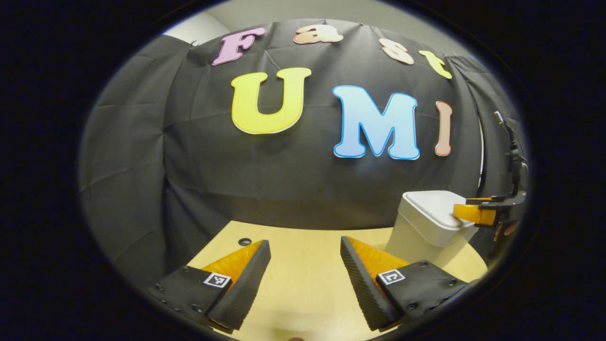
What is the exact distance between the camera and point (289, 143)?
0.59 m

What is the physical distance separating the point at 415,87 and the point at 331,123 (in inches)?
17.84

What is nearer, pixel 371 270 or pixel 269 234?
pixel 371 270

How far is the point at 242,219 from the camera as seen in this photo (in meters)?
0.69

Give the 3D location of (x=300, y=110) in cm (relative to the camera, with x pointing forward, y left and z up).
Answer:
(54.3, 1.2, 28.9)

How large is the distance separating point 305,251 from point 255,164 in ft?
1.45

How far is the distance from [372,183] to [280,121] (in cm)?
45.2

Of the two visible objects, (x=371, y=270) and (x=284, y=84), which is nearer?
(x=371, y=270)

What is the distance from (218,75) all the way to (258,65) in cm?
23.6

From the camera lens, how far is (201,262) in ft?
1.17

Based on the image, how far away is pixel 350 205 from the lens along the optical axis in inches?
23.65

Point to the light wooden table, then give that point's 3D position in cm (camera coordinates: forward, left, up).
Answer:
(303,284), at (33.3, 0.2, -36.3)

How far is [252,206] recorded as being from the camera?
2.180 ft

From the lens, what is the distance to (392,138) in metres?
0.50

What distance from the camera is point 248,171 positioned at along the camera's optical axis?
62.3cm

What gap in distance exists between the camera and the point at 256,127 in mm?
566

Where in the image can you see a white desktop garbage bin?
(426, 227)

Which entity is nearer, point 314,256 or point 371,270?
point 371,270

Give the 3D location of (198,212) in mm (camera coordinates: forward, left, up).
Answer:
(701, 615, -245)
